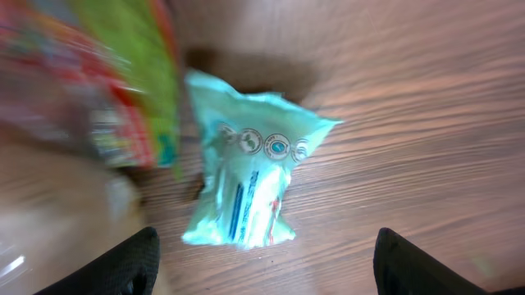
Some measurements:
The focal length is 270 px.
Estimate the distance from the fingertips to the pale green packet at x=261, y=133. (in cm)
6.3

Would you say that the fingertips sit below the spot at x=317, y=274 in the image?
no

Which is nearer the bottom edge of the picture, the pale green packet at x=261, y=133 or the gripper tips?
the gripper tips

